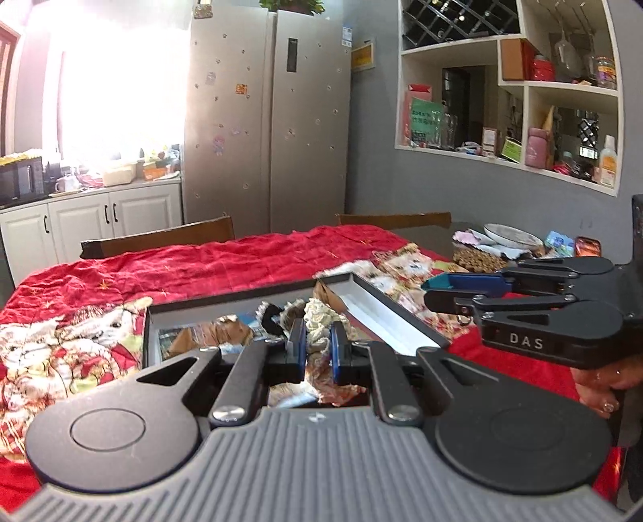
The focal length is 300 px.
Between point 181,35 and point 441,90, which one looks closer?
point 441,90

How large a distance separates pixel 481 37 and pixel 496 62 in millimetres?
224

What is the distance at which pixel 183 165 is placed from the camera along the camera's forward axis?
129.5 centimetres

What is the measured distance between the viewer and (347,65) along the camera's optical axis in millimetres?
1484

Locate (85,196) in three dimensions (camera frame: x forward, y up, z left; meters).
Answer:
(1.360, 0.347, 1.382)

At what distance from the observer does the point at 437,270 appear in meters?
0.590

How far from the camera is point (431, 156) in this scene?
1.241m

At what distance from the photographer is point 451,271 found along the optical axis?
1.926ft

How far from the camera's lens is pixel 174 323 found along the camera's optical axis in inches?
14.25

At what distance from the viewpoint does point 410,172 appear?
1.376 metres

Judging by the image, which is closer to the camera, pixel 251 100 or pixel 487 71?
pixel 251 100

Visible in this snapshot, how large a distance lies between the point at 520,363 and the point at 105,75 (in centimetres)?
260.9

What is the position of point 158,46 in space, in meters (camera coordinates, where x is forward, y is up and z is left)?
(1.553, 1.529, 1.171)

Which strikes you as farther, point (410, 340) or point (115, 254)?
point (115, 254)

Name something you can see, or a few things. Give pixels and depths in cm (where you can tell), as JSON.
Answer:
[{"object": "cream crocheted ring", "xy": [318, 327]}, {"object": "black tray", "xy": [396, 317], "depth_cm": 39.3}, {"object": "plate", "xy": [510, 235]}]

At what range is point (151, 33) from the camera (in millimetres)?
1483

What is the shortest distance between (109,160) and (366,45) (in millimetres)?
1856

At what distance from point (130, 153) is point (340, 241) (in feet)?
6.044
